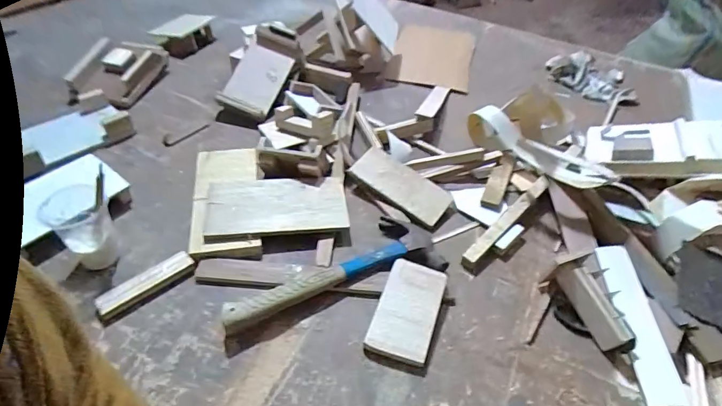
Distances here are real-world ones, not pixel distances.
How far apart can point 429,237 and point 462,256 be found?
53 mm

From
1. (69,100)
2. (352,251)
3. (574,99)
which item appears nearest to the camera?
(352,251)

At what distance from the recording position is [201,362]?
1.521 ft

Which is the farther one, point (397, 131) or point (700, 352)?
point (397, 131)

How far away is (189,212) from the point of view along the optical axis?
0.606m

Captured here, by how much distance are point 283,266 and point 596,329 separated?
0.386m

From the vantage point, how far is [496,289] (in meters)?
0.559

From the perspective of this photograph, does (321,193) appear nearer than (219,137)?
Yes

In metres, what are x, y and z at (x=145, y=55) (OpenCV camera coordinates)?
(-0.443, -0.304, 0.879)

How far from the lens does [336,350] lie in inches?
19.11

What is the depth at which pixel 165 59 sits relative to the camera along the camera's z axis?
0.898 meters

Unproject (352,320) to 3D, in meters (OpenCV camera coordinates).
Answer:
(-0.010, 0.142, 0.514)

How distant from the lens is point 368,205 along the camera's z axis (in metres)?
0.649

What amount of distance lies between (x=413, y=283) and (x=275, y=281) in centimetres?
17.2

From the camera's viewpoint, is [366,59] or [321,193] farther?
[366,59]

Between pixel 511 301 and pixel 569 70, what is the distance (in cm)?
64.3

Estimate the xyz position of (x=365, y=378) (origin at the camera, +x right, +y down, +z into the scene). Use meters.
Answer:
(0.004, 0.191, 0.466)

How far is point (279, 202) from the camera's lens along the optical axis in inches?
24.00

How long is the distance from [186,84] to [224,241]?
18.23 inches

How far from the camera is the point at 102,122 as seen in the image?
2.392 feet

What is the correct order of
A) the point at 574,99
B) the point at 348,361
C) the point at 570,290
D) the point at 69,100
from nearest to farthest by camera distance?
the point at 348,361 → the point at 570,290 → the point at 69,100 → the point at 574,99

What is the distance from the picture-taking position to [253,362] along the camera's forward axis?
1.541ft

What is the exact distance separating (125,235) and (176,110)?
347 millimetres
